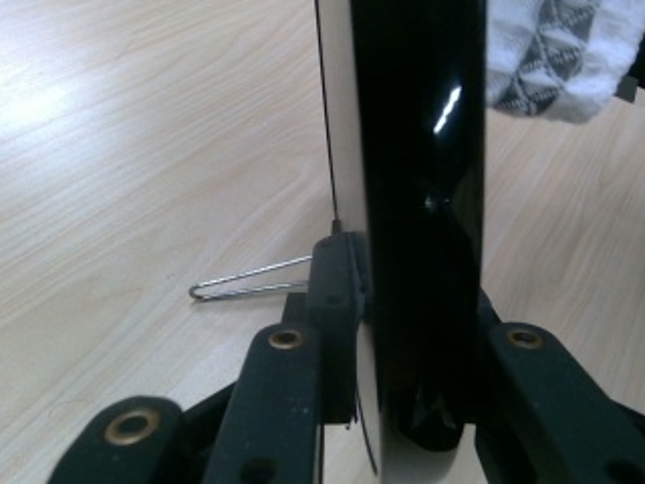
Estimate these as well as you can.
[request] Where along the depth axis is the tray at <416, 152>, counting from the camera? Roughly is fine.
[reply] 5 centimeters
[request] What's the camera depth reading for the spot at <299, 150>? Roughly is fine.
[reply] 29 centimeters
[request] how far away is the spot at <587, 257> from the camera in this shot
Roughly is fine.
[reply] 26 centimeters
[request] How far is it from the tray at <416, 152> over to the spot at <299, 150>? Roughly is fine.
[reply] 24 centimeters
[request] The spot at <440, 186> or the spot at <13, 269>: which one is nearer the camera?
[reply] the spot at <440, 186>
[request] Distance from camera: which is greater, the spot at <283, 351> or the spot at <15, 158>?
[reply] the spot at <15, 158>
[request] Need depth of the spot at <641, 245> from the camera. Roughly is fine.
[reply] 27 centimeters
